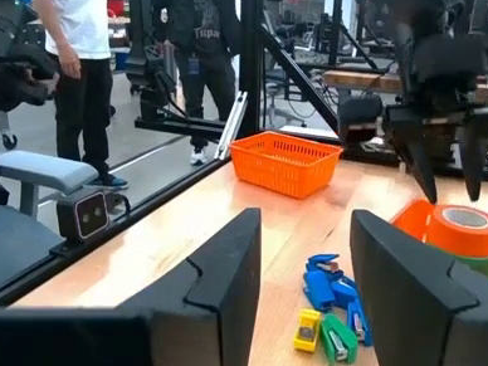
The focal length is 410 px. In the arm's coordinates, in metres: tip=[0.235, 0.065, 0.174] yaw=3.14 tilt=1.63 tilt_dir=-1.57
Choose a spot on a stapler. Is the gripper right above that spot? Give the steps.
Stapler: at (340, 341)
Going straight down, the gripper lands: below the picture
Error right in the picture ≈ 0.047 m
Error up in the picture ≈ 0.165 m
Picture right, in the arm's axes = (cos(yaw), sin(yaw)) = (cos(3.14), sin(3.14)) = (-1.000, 0.002)
Picture up, in the arm's axes = (-sin(yaw), cos(yaw)) = (-0.002, -1.000)
Move = error right × picture right + error up × picture up = 0.047 × (-1.000, 0.002) + 0.165 × (-0.002, -1.000) = (-0.047, -0.165) m
New position = tip + move = (0.235, 0.065) + (-0.047, -0.165) = (0.188, -0.100) m
Length of the move = √((-0.047)² + (-0.165)²) = 0.172 m
Lined up (within 0.02 m)? 0.172 ≥ 0.02, so no
